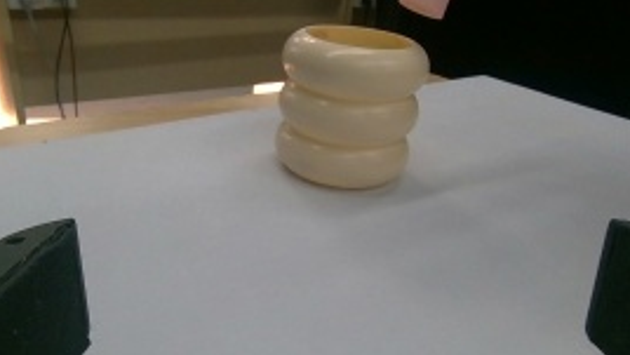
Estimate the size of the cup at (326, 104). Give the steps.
True size ≈ 9.8 cm
Edge pixels: (278, 100), (416, 114)
Size in pixels = √((416 - 278)² + (114 - 100)²) = 139 px
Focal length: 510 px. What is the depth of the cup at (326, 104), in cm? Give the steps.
Depth = focal length · true size / size in pixels = 510 · 9.8 / 139 = 36.0 cm
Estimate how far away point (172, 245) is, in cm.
29.4
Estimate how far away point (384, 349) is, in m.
0.235
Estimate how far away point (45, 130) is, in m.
0.468
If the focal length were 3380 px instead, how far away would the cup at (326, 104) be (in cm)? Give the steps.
Depth = focal length · true size / size in pixels = 3380 · 9.8 / 139 = 238.3 cm
